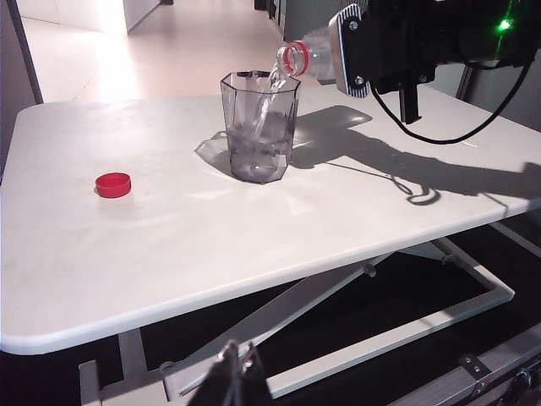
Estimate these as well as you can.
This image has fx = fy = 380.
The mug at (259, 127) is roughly 7.4 cm across.
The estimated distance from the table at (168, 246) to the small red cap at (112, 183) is 11.2 cm.
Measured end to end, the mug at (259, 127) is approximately 12.3 cm.
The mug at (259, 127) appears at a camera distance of 39.3 cm.
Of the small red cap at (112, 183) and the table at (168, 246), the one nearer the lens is the table.
